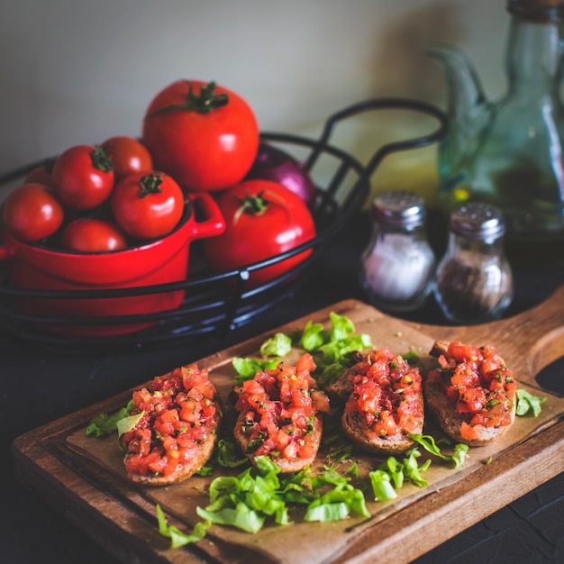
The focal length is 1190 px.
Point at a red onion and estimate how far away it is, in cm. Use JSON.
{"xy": [282, 171], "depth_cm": 92.2}
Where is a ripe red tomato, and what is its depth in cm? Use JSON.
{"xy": [201, 135], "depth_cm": 85.4}
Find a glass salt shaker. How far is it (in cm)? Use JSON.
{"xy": [397, 254], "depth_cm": 89.4}
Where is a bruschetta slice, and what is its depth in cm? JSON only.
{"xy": [172, 427], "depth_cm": 71.2}
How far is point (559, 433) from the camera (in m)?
0.739
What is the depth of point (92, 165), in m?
0.792
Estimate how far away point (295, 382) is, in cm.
73.7
